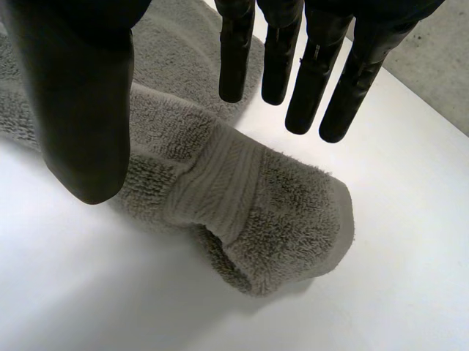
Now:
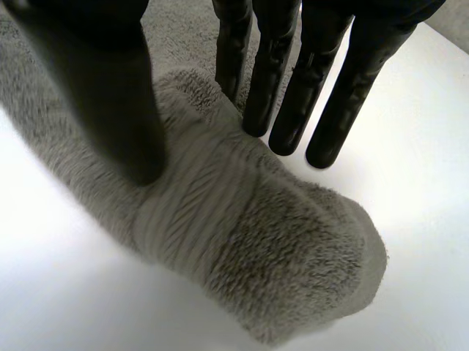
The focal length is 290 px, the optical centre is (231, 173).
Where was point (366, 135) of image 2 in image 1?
[296, 146]
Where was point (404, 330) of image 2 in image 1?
[328, 312]
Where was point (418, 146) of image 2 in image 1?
[339, 153]
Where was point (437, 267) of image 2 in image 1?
[355, 256]
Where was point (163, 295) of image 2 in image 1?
[123, 313]
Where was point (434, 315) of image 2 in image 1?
[351, 296]
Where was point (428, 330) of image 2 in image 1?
[347, 309]
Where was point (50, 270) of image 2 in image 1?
[10, 306]
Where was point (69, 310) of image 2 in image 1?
[32, 341]
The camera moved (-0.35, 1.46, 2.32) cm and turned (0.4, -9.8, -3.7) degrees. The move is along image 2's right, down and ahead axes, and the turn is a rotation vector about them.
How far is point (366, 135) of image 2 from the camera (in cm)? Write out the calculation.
In image 1: (296, 146)
Lens distortion: small
With the camera's turn undone = (296, 146) rotated by (-0.4, 9.8, 3.7) degrees = (352, 153)
Disparity in y = 153 - 135 = 18 px
Pixels from centre = 153 - 173 = -20 px
Depth = (focal length * move down - pixels from centre * move ahead) / disparity = (290 * 1.46 - (-20) * 2.32) / 18 = (423.4 - (-46.4)) / 18 = 469.8 / 18 = 26.1 cm
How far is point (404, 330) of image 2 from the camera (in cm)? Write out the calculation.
In image 1: (328, 312)
Lens distortion: small
With the camera's turn undone = (328, 312) rotated by (-0.4, 9.8, 3.7) degrees = (377, 333)
Disparity in x = 377 - 404 = -27 px
Pixels from centre = 377 - 231 = 146 px
Depth = (focal length * move right - pixels from centre * move ahead) / disparity = (290 * (-0.35) - 146 * 2.32) / (-27) = (-101.5 - 338.72) / (-27) = -440.22 / (-27) = 16.3 cm
